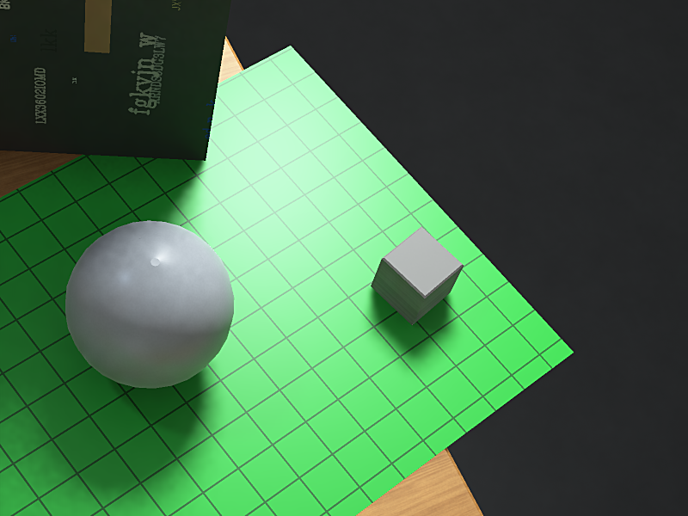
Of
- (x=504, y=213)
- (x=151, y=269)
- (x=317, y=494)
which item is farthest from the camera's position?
(x=504, y=213)

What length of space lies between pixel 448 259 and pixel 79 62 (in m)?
0.176

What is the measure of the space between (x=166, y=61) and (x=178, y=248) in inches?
3.42

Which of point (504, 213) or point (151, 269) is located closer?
point (151, 269)

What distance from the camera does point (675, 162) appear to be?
5.923 feet

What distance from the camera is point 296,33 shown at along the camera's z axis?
180.3 centimetres

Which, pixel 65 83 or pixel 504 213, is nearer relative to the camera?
pixel 65 83

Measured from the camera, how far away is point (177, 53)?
21.47 inches

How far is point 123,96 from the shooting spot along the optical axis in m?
0.567

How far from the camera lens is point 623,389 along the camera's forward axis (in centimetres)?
160.8

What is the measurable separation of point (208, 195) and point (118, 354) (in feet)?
0.394

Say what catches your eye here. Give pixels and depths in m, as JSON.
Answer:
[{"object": "cube", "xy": [416, 275], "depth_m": 0.571}]

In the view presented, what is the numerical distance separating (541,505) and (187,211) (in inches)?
39.59

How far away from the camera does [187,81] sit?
0.561 metres

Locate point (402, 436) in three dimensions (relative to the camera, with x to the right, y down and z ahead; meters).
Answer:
(0.025, 0.075, 0.559)

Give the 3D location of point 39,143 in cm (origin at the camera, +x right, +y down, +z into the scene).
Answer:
(-13.5, -5.1, 59.2)

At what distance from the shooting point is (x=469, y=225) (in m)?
1.691

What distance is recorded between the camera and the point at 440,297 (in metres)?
0.591
